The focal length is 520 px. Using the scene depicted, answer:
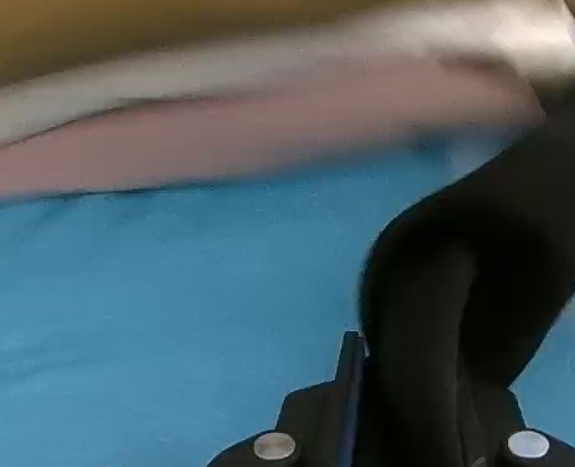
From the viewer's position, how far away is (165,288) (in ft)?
0.656

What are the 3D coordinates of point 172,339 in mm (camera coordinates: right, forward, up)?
(-44, 189, -39)

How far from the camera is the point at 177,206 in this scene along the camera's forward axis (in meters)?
0.221

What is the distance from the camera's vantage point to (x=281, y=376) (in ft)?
0.603

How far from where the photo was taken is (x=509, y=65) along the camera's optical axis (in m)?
0.202

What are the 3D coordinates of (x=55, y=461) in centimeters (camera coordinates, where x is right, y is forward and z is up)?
(-8.5, 15.9, -7.8)

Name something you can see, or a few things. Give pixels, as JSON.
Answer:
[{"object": "black fabric", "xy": [561, 175]}]

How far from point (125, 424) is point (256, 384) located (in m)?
0.050

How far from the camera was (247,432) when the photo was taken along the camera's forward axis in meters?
0.172

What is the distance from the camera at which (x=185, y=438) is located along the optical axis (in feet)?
0.555

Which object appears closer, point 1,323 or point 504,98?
point 1,323

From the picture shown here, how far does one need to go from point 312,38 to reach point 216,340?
0.113 metres

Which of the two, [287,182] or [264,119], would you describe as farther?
[287,182]

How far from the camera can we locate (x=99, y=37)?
15.6 cm

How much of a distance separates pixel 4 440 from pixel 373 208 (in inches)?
7.06

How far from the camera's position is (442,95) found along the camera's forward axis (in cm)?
20.5

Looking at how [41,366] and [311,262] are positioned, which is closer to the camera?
[41,366]

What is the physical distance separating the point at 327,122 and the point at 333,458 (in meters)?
0.146
